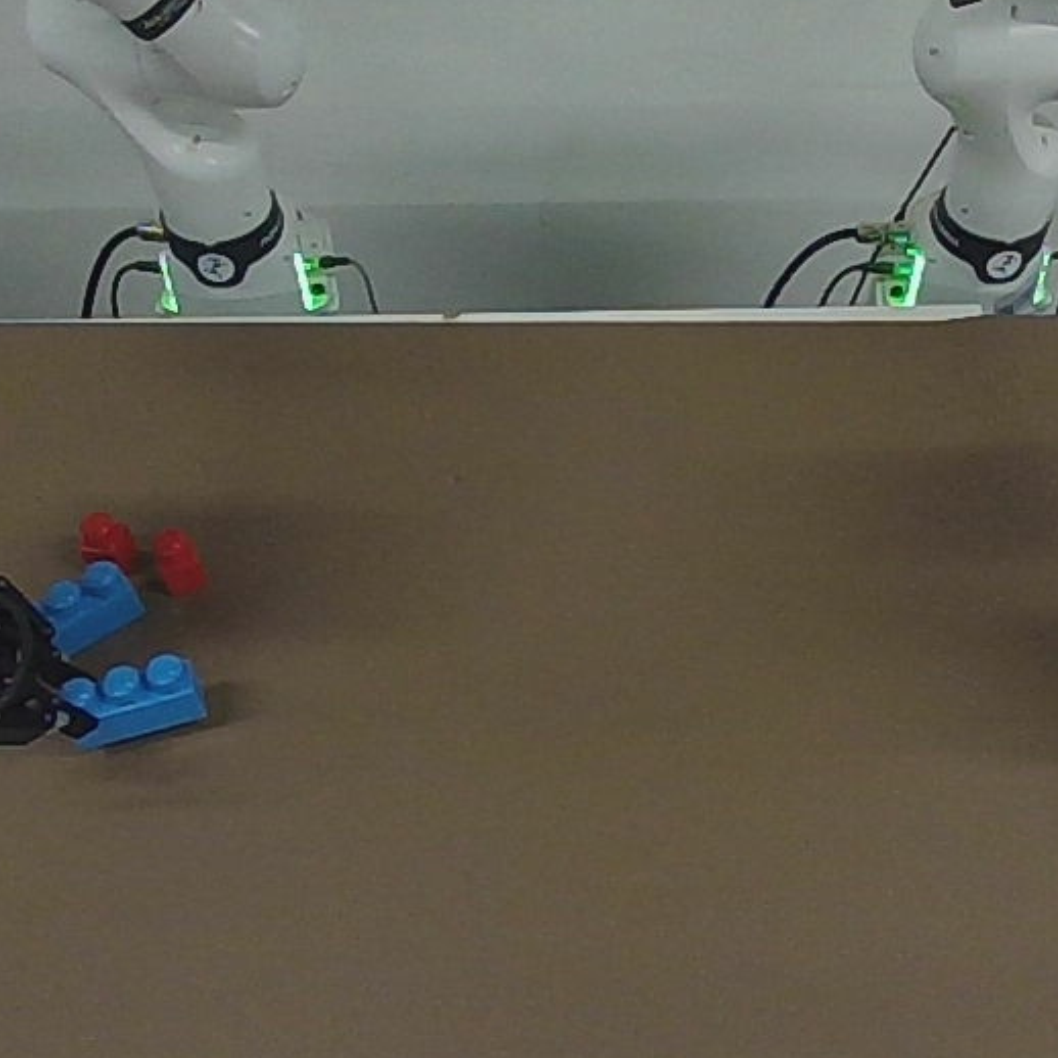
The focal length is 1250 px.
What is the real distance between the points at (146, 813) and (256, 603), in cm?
19.5
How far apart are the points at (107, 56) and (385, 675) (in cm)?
60.4
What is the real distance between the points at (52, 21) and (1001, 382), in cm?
91.9
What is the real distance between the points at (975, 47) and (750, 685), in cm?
60.2
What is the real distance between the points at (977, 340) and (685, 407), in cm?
30.6
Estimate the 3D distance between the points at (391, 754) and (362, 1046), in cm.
21.6
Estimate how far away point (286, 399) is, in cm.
117.5
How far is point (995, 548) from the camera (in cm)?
109.3
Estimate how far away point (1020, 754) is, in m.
0.97
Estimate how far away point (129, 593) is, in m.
1.01
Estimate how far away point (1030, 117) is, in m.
1.18
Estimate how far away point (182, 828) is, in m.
0.93
